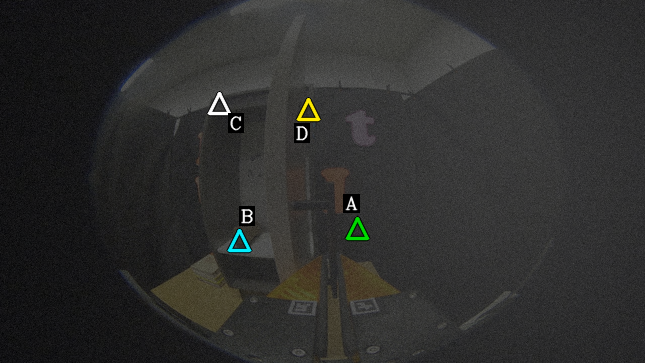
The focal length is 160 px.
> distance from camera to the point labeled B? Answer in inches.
Its depth is about 18.6 inches.
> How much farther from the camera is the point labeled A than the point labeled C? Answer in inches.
It's 18.2 inches farther away.
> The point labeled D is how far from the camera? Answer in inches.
About 16.7 inches from the camera.
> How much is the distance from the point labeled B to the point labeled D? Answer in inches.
approx 20.5 inches
